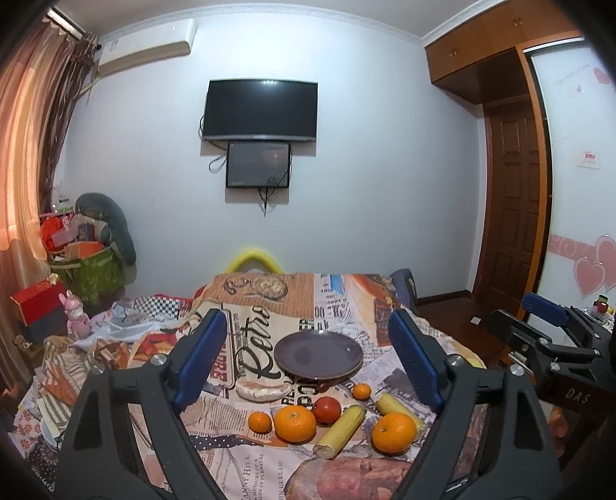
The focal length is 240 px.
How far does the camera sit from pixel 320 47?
4.226 ft

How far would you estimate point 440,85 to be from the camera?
1.50 meters

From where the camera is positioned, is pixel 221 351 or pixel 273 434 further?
pixel 221 351

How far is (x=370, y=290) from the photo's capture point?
0.79 meters

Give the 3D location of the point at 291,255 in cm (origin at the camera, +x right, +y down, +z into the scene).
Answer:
(-11.9, 5.2, 158.6)

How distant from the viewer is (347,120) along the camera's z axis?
57.55 inches

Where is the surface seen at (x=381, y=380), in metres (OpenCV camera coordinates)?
(0.147, 0.268, 0.409)

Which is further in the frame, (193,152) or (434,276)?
(434,276)

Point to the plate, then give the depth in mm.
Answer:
(319, 355), 485 mm

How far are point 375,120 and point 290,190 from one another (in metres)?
0.82

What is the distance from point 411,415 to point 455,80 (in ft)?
7.25

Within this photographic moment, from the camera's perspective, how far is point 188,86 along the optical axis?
1182 millimetres

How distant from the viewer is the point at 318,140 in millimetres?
1455

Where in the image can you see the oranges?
(294, 423)

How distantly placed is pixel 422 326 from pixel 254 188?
4.059 feet

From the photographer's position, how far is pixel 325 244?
1620mm

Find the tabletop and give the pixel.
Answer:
(250, 473)

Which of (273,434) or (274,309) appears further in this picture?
(274,309)

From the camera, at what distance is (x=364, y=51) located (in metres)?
1.35

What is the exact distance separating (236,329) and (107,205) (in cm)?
131.3
